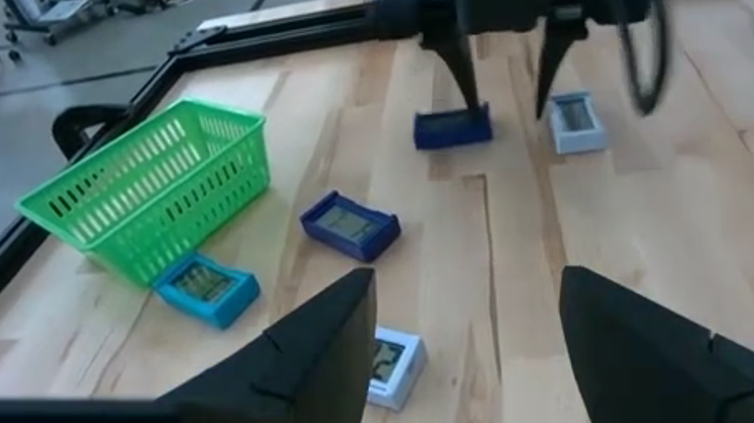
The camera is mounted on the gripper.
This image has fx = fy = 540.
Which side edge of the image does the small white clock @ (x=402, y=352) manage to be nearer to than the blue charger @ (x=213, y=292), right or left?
right
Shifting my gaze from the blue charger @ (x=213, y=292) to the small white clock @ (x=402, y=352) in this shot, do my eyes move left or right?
right
